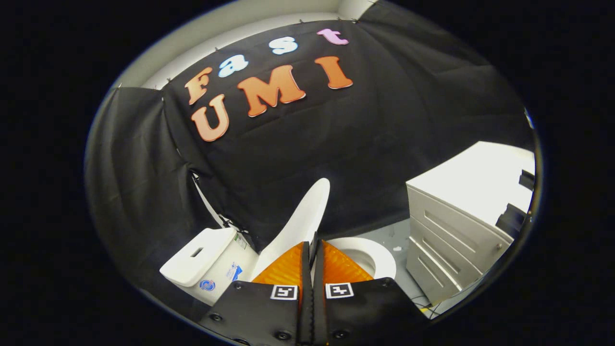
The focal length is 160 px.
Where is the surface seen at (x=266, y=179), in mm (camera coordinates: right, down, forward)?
(-300, 26, 1004)

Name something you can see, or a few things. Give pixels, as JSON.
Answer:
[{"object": "open toilet seat", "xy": [379, 257]}, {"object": "toilet lid", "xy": [300, 223]}, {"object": "white drawer cabinet", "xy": [456, 231]}, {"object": "tank", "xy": [203, 262]}]

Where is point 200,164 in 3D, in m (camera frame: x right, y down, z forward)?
(-0.888, -0.101, 0.996)

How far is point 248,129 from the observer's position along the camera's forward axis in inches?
35.46

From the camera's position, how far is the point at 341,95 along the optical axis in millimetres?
829

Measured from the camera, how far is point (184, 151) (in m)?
0.922

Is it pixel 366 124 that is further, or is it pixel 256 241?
pixel 256 241

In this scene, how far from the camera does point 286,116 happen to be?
876 mm

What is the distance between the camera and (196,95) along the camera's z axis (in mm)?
780

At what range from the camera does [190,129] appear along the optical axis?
886 millimetres

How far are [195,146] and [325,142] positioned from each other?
101.8cm

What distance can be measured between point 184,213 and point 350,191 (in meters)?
1.348

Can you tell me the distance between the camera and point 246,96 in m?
0.823

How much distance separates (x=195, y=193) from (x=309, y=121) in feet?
3.857

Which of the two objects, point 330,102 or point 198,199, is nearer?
point 330,102

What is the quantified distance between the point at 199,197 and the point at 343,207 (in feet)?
4.028

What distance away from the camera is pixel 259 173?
3.263ft
